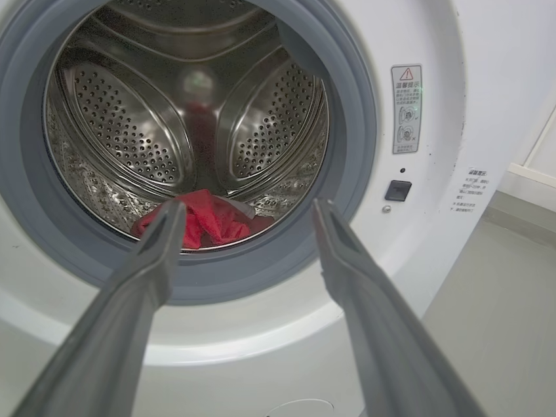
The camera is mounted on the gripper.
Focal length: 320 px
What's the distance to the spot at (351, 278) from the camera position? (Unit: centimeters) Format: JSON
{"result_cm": 7.7}

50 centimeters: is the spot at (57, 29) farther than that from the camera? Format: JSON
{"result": false}

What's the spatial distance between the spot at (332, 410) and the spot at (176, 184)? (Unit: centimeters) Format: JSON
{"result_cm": 51.4}

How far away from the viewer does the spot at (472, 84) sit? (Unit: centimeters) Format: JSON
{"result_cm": 27.3}

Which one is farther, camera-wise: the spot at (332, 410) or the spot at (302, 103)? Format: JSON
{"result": "spot at (302, 103)"}

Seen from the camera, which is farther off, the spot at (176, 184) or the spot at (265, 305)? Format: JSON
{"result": "spot at (176, 184)"}

